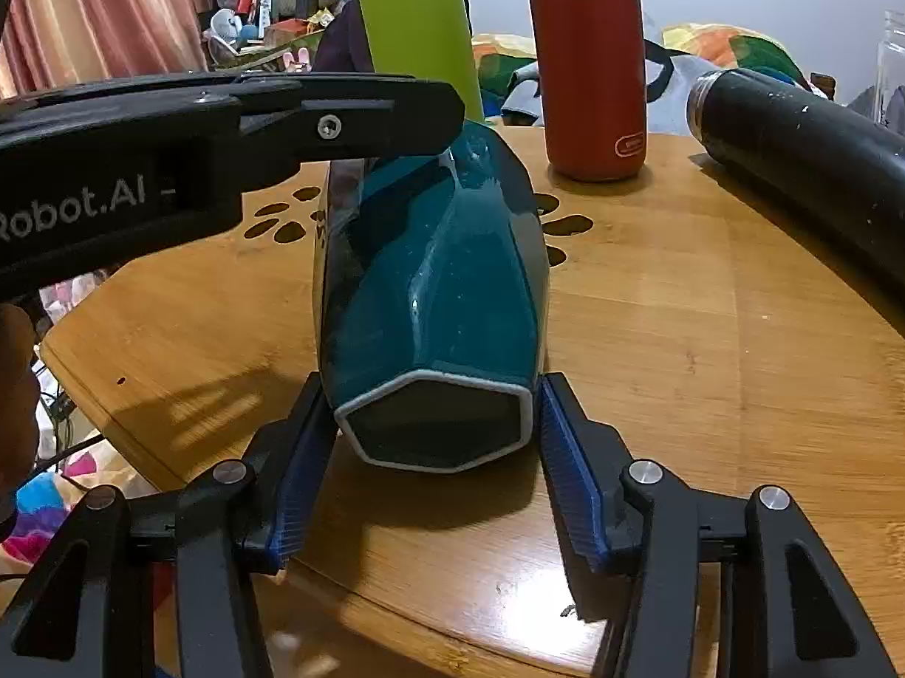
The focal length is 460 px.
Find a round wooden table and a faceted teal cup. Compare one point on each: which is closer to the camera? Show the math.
Round wooden table: pixel (737, 357), depth ~ 12.4 cm
Faceted teal cup: pixel (442, 283), depth ~ 9.3 cm
Compare the depths: 9.3 < 12.4
Closer: faceted teal cup
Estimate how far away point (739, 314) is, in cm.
13.8
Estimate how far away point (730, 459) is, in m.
0.097
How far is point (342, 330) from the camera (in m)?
0.097
